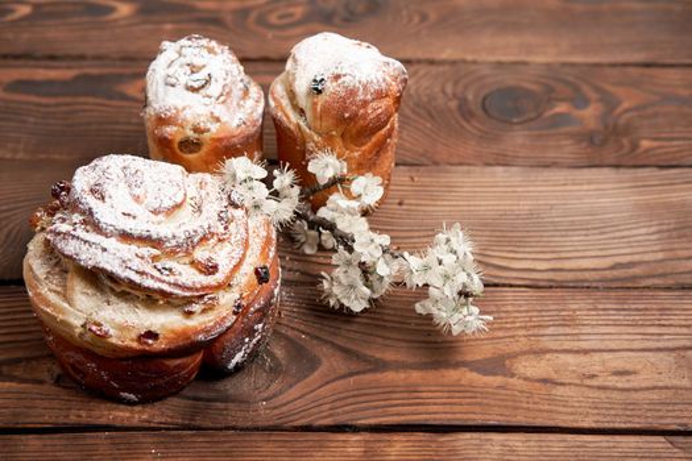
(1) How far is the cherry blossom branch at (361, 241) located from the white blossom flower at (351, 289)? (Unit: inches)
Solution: 1.2
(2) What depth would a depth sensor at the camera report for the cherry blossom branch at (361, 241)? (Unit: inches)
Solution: 27.6
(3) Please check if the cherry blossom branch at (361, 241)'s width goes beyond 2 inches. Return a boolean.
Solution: true
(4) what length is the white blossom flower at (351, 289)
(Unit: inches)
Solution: 1.0
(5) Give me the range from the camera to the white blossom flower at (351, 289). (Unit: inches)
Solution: 28.2
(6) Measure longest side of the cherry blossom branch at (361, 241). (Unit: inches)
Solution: 6.3
